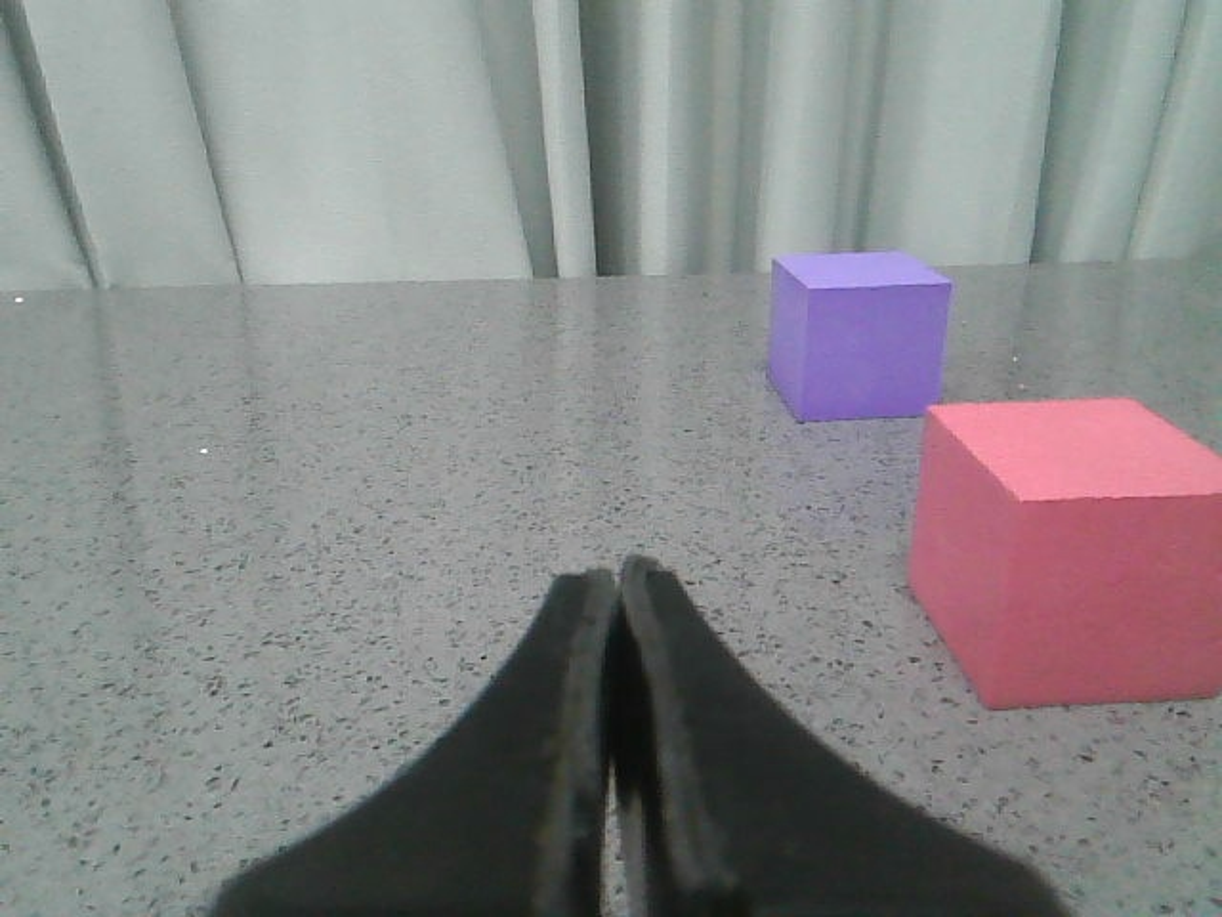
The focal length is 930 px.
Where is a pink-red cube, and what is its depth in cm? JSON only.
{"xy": [1066, 558], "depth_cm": 21.7}
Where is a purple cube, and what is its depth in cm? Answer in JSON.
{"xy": [860, 316], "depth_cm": 38.6}
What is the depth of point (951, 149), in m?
0.638
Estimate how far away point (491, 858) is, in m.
0.060
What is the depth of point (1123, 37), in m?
0.605
